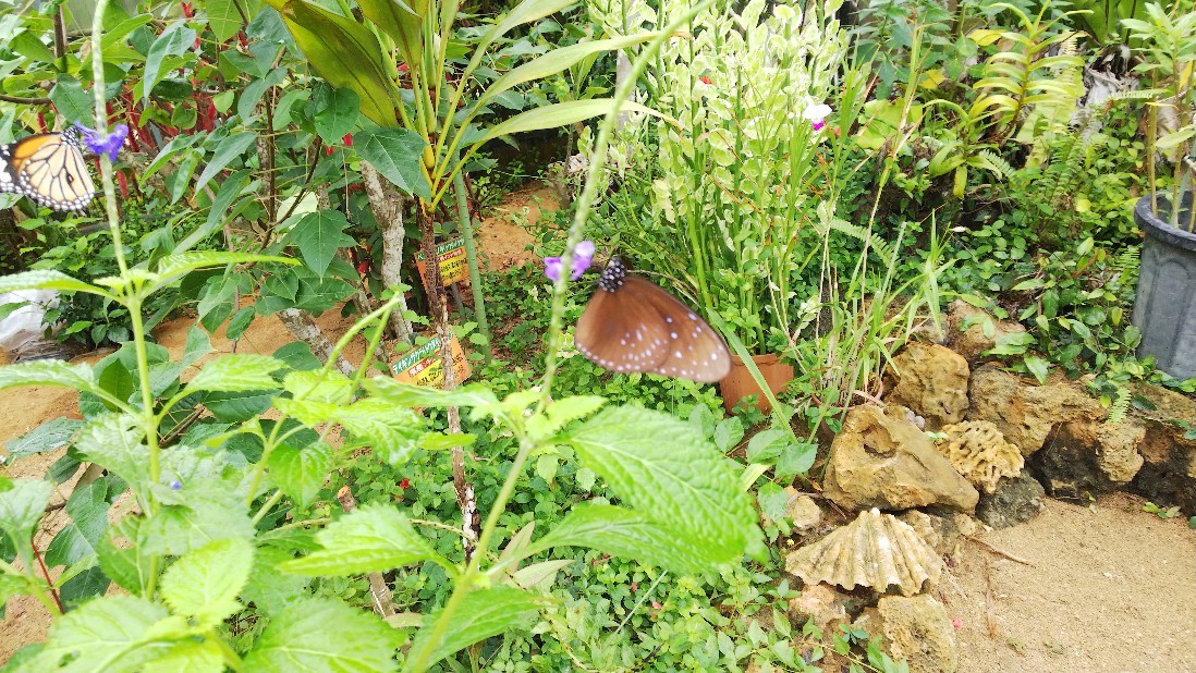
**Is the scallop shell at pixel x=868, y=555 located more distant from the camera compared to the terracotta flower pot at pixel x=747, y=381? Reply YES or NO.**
NO

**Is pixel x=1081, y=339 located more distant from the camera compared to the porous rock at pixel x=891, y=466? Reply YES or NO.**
YES

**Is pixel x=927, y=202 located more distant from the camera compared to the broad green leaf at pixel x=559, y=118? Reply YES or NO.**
YES

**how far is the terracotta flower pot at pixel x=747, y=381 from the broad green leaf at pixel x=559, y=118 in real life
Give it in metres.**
0.602 metres

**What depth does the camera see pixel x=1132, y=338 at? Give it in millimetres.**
1374 millimetres

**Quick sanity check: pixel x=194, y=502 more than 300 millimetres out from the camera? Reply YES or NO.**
YES

